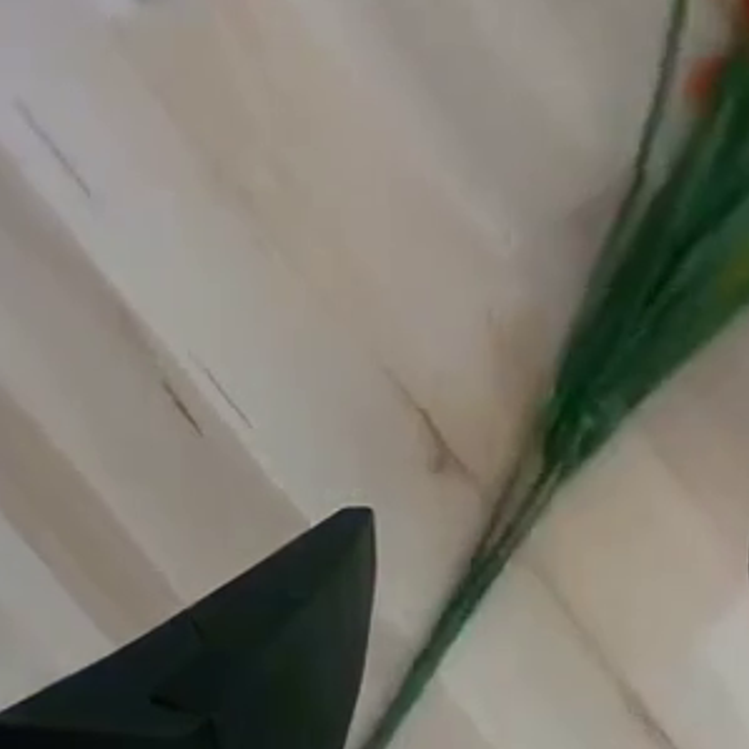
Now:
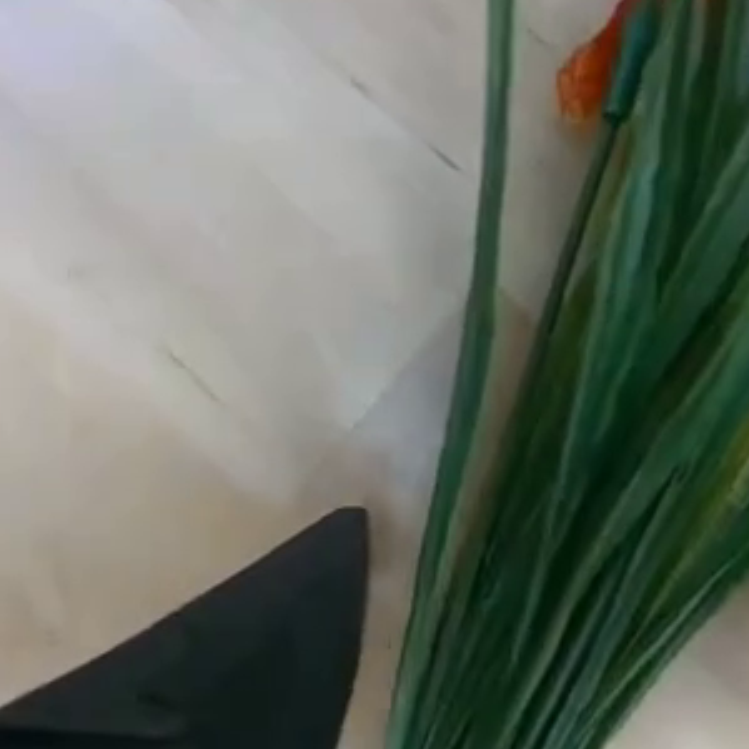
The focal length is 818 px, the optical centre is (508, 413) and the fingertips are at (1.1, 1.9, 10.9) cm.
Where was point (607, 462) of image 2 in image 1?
[684, 256]
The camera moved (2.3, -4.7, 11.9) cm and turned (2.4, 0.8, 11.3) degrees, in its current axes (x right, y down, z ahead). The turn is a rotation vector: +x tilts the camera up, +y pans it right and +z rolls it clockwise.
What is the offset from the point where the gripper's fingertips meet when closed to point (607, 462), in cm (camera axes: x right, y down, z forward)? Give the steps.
In image 1: (684, 256)
Lens distortion: small
Without the rotation = (684, 256) rotated by (-2.4, -0.8, -11.3) degrees = (640, 262)
Parallax in y = 262 - 462 = -200 px
Pixels from centre = 262 - 413 = -151 px
Depth = (focal length × move down - pixels from centre × move ahead) / parallax = (818 × (-4.7) - (-151) × 11.9) / (-200) = (-3844.6 - (-1796.9)) / (-200) = -2047.7 / (-200) = 10.2 cm
Right of the camera = (x - centre x) × depth / focal length = (607 - 508) × 10.2 / 818 = 1.2 cm
Down from the camera = (y - centre y) × depth / focal length = (462 - 413) × 10.2 / 818 = 0.6 cm
Offset = (right, down, depth) - fingertips = (1.2, 0.6, 10.2) - (1.1, 1.9, 10.9) = (0.1, -1.3, -0.7) cm
Would the fingertips close on that exact spot? maybe
